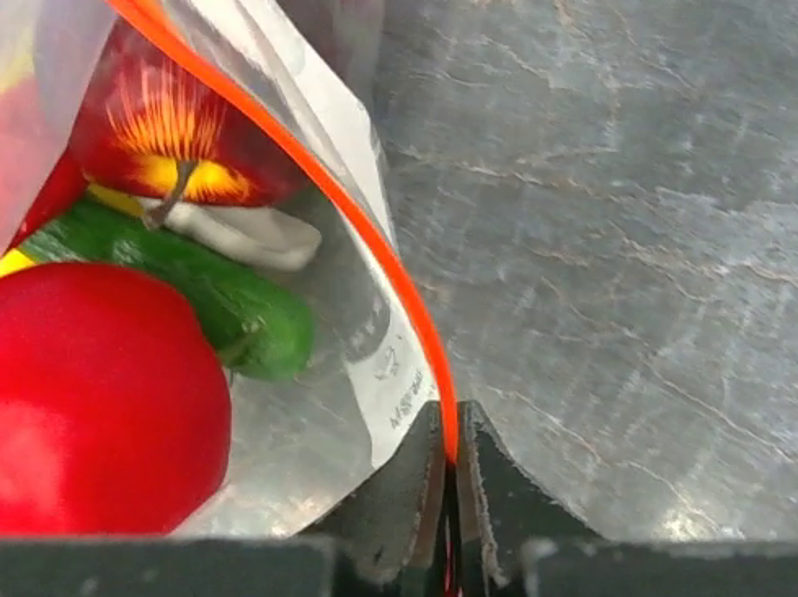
Question: Estimate the left/right move needed to align the gripper with the red fruit at pixel column 72, row 437.
(1) 84 mm to the left (2) 84 mm to the right
Answer: (1)

